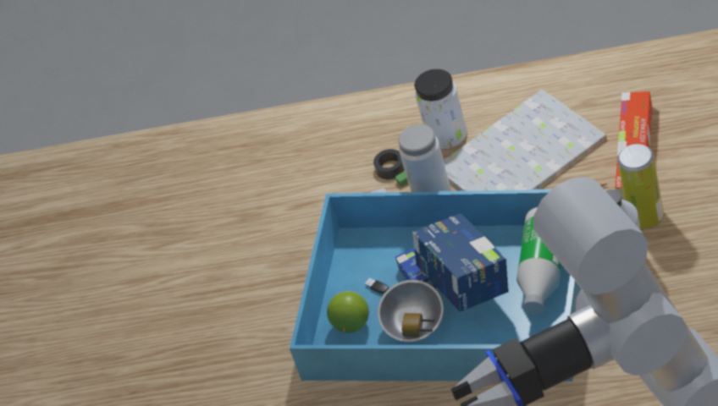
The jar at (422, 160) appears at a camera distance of 3.40 m.
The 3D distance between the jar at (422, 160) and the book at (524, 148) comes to 0.21 m.
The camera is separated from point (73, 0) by 5.26 m.
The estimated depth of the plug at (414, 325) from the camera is 3.30 m.
